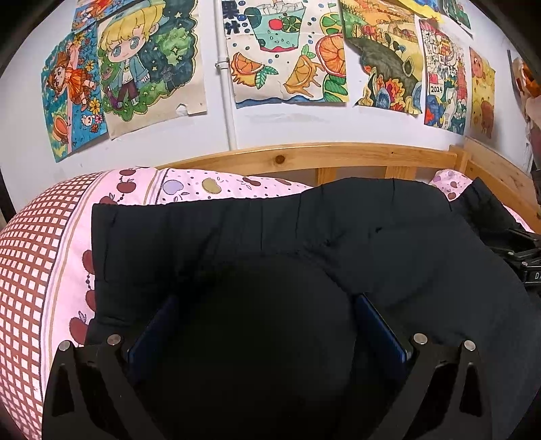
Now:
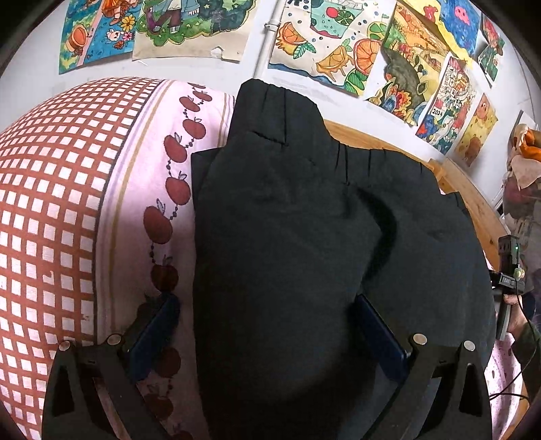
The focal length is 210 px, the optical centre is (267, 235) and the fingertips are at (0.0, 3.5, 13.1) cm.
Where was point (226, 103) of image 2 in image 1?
[151, 186]
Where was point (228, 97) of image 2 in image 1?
[158, 174]
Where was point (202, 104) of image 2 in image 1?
[121, 200]
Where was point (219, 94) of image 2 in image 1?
[148, 175]
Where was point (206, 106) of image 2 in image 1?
[125, 201]
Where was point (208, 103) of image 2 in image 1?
[128, 195]
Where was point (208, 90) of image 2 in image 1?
[137, 175]
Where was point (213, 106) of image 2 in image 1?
[134, 196]
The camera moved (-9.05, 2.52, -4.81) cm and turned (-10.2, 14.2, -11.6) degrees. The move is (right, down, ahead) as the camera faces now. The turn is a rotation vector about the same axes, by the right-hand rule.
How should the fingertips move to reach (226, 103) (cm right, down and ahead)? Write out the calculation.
In image 1: (151, 186)
Lens distortion: too large to triangulate
Estimated depth ≈ 15.9 cm
Right of the camera ≈ -3.7 cm
Down from the camera ≈ -11.8 cm
Offset = (right, down, depth) − fingertips = (-3.7, -11.8, 15.9) − (0.0, 3.5, 13.1) = (-3.7, -15.3, 2.8) cm
Would closing now pinch that exact spot? no
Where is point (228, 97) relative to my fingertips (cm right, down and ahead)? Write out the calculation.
In image 1: (158, 174)
Lens distortion: too large to triangulate
Estimated depth ≈ 16.6 cm
Right of the camera ≈ -3.7 cm
Down from the camera ≈ -13.1 cm
Offset = (right, down, depth) − fingertips = (-3.7, -13.1, 16.6) − (0.0, 3.5, 13.1) = (-3.7, -16.6, 3.5) cm
Would closing now pinch that exact spot? no
